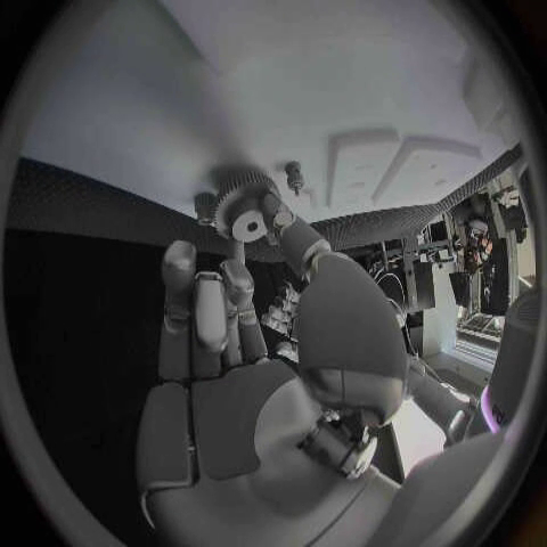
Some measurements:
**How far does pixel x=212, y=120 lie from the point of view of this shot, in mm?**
Around 67 millimeters.

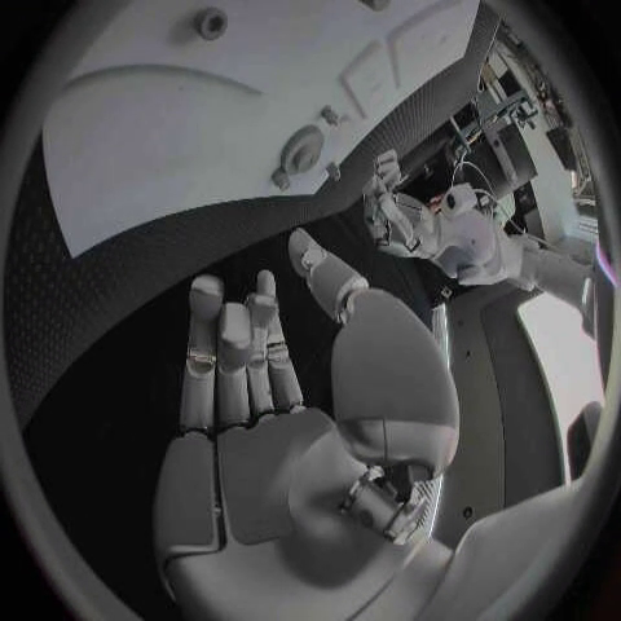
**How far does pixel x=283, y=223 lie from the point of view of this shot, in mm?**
Around 391 millimeters.

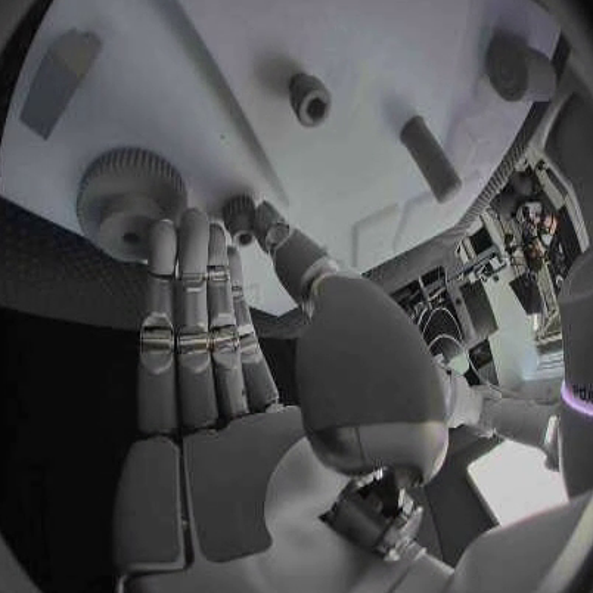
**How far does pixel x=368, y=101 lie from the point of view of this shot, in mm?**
Around 71 millimeters.

